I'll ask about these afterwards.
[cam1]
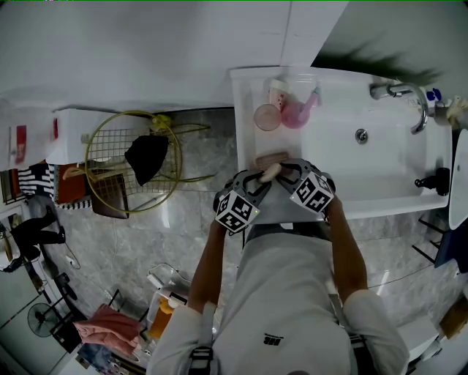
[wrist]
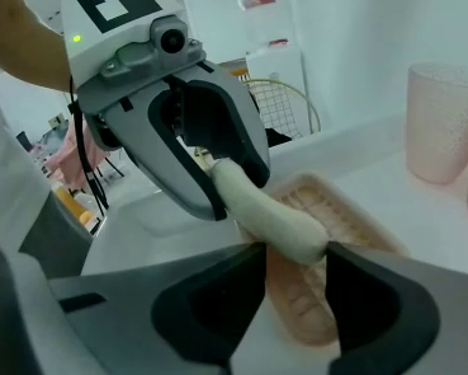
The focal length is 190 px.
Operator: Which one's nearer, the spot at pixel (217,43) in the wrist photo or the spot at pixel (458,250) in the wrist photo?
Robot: spot at pixel (458,250) in the wrist photo
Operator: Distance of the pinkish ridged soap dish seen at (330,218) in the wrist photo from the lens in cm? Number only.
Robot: 13.3
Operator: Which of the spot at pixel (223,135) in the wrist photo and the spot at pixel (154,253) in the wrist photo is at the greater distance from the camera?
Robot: spot at pixel (154,253) in the wrist photo
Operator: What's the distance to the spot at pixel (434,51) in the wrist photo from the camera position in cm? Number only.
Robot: 15.2
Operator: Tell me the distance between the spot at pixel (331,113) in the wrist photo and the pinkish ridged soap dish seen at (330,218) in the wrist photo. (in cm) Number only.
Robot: 75.6
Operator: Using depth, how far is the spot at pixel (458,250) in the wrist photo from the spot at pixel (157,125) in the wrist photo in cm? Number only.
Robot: 21.9
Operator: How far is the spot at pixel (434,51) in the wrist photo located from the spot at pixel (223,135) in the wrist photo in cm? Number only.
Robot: 38.2
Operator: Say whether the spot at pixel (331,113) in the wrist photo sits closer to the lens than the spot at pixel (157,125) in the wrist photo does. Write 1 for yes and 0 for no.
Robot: 0
